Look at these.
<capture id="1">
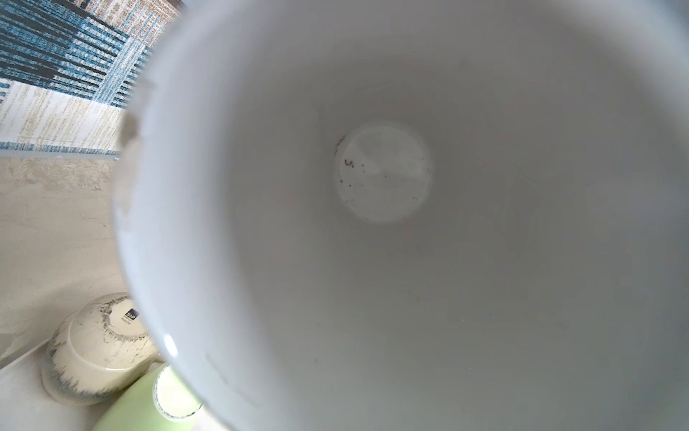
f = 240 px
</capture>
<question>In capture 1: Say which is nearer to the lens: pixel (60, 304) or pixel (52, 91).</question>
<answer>pixel (60, 304)</answer>
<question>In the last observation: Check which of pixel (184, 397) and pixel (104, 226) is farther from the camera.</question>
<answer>pixel (104, 226)</answer>
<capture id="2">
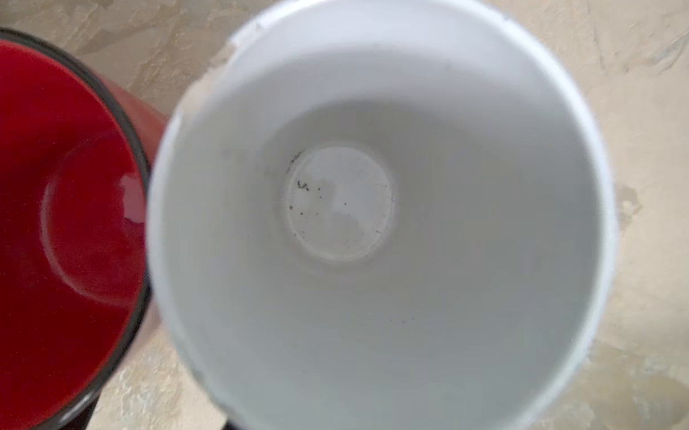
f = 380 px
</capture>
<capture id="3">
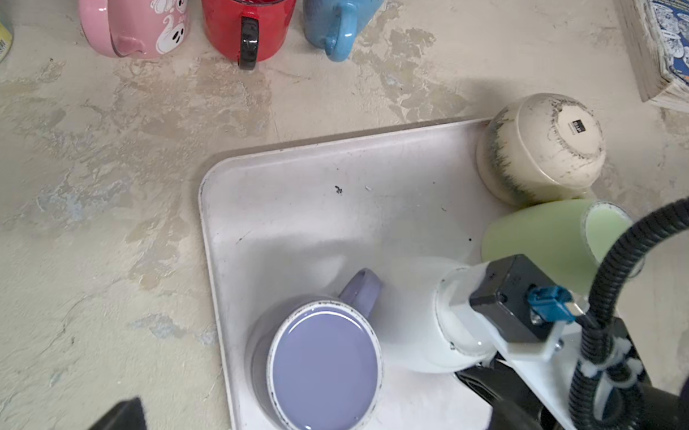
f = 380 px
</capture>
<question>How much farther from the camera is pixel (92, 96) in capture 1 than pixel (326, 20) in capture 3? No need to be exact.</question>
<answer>13 centimeters</answer>
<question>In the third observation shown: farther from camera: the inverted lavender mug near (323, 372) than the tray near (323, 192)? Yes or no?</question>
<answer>no</answer>
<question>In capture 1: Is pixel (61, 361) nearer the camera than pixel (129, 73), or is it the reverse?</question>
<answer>pixel (61, 361)</answer>
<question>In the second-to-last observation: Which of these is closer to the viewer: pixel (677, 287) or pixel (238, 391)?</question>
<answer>pixel (238, 391)</answer>
